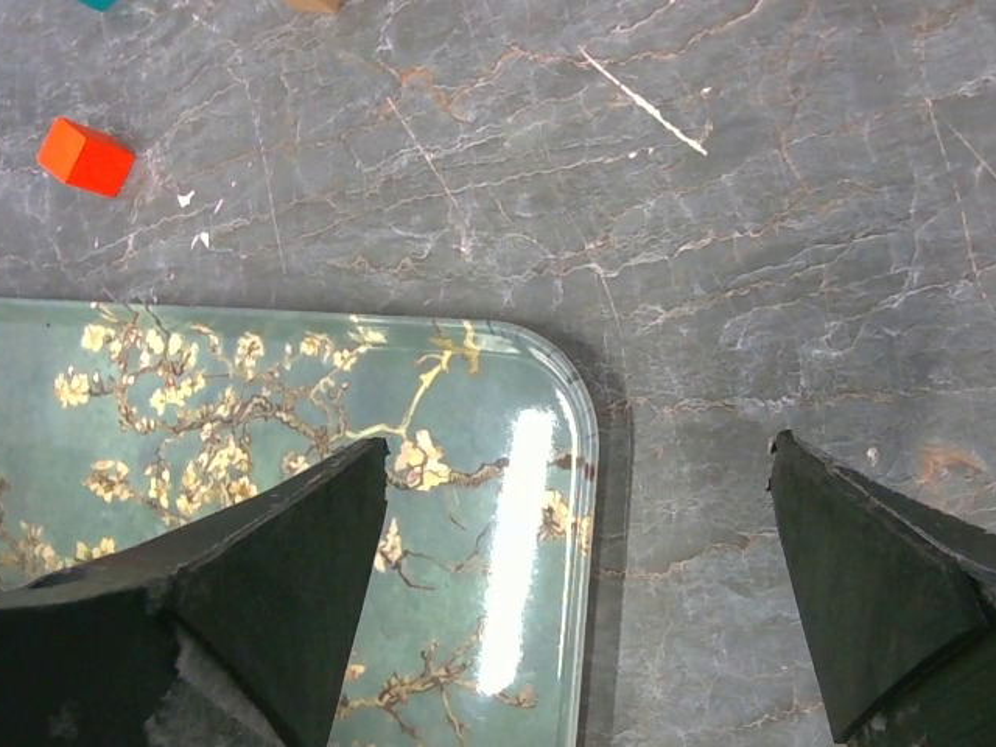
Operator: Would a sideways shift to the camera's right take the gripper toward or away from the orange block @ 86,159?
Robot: away from
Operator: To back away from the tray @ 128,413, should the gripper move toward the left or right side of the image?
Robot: right
